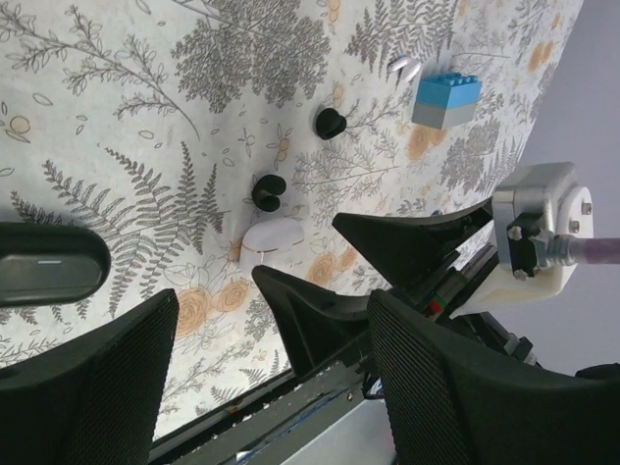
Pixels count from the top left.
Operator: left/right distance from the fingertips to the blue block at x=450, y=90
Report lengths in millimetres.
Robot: Maybe 150 millimetres right.
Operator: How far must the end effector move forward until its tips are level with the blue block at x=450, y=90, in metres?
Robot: About 0.253 metres.
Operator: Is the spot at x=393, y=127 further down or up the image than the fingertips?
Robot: In the image, the spot at x=393, y=127 appears further up.
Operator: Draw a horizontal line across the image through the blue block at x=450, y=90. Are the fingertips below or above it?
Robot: In the image, the fingertips are below the blue block at x=450, y=90.
